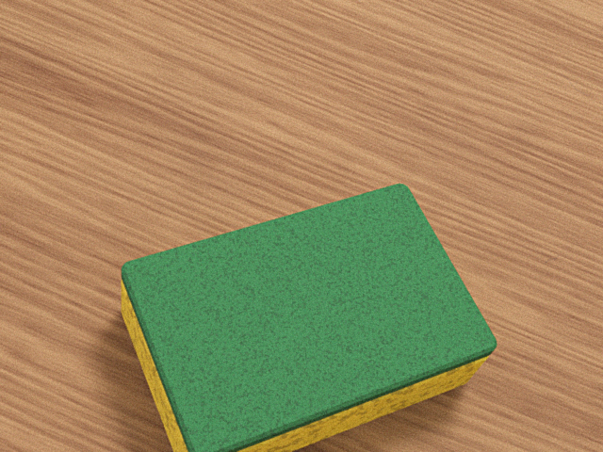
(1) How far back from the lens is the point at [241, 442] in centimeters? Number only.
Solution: 24.9
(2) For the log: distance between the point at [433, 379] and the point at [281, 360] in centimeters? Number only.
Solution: 4.9
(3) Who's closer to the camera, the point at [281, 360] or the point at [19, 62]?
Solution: point at [281, 360]
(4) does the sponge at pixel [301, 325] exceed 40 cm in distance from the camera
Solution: No
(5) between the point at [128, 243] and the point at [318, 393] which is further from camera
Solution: point at [128, 243]
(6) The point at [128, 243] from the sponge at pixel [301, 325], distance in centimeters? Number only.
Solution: 7.4
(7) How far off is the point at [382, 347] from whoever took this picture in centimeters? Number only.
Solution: 27.2
